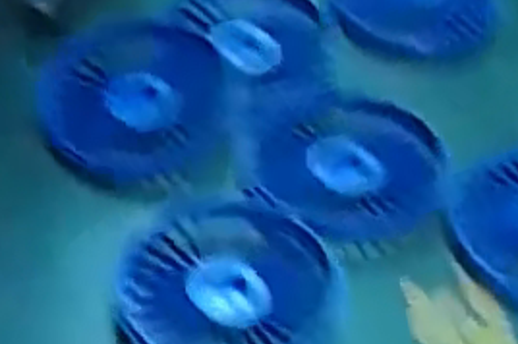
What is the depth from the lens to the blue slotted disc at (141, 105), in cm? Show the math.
Edge pixels: (36, 105), (224, 105)
Physical size across the line of sight: about 8.5 cm
Apparent size = 224 - 36 = 188 px
Focal length: about 1090 px
Depth = focal length * physical size / apparent size = 1090 * 8.5 / 188 = 49.3 cm
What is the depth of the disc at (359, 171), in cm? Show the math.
Edge pixels: (252, 171), (443, 171)
Physical size across the line of sight: about 8.4 cm
Apparent size = 443 - 252 = 191 px
Depth = focal length * physical size / apparent size = 1090 * 8.4 / 191 = 47.9 cm
